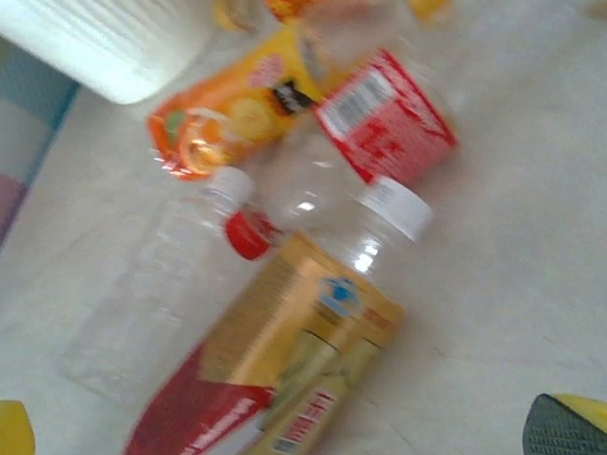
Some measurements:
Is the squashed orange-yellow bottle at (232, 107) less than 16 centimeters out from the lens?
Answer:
No
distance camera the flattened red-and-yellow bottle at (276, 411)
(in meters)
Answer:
Around 0.204 meters.
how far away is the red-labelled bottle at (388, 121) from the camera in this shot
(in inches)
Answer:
Its depth is about 9.1 inches.
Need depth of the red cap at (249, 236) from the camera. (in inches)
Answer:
I'd say 10.7 inches.
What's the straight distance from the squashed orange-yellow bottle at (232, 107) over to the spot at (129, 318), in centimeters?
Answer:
Roughly 17.7 centimeters in a straight line.
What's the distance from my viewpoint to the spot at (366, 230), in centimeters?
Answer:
23.0 centimeters from the camera.
